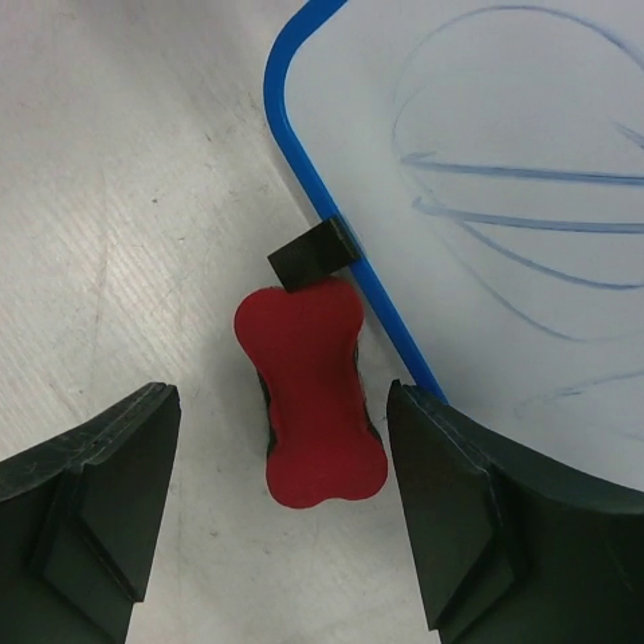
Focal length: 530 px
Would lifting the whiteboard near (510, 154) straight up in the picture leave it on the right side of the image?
yes
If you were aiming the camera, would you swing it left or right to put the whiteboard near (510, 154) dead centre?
right
